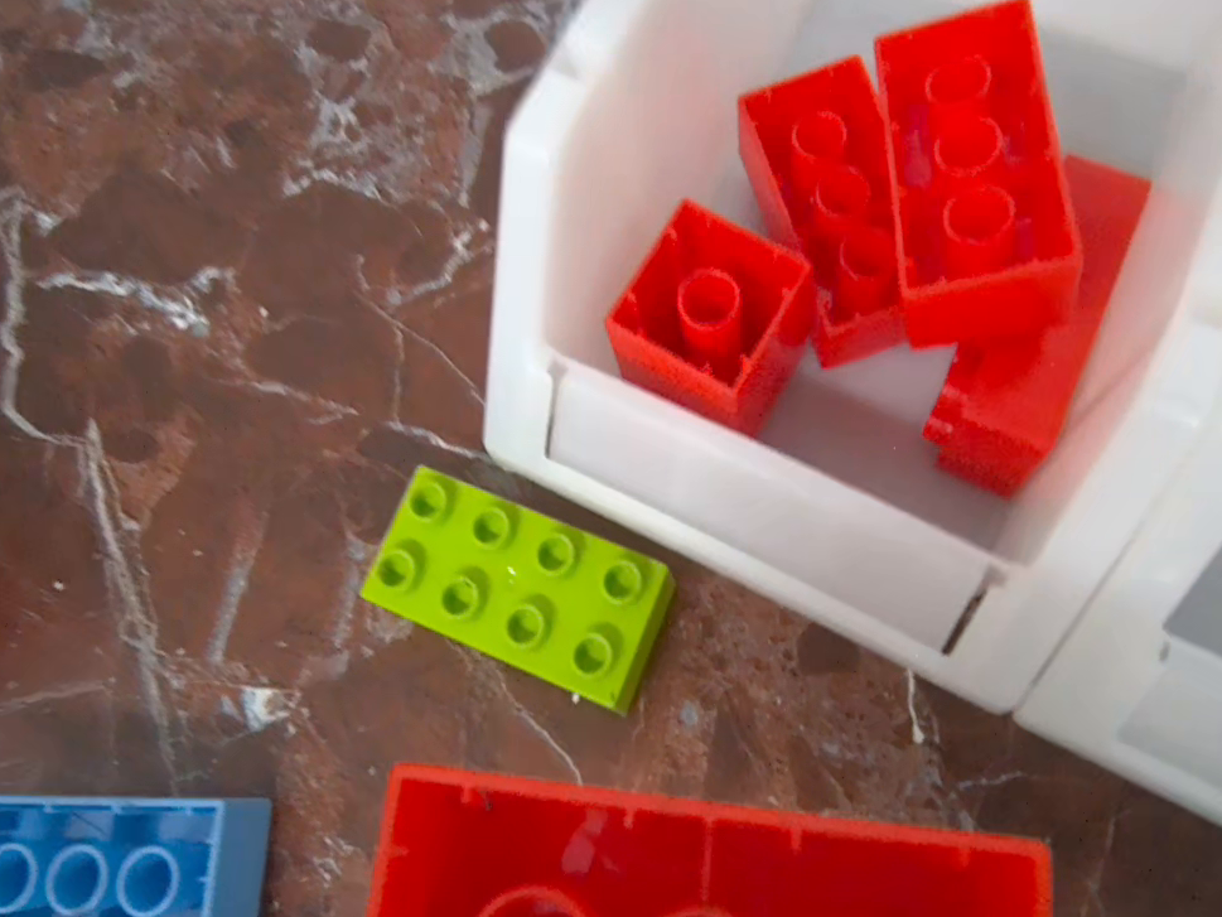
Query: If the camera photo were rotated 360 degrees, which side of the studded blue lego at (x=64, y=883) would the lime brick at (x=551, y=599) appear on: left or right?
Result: right
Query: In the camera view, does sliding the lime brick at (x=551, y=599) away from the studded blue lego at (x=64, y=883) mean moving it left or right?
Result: right
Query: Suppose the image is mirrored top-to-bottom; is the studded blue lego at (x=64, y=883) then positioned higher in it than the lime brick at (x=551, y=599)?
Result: yes
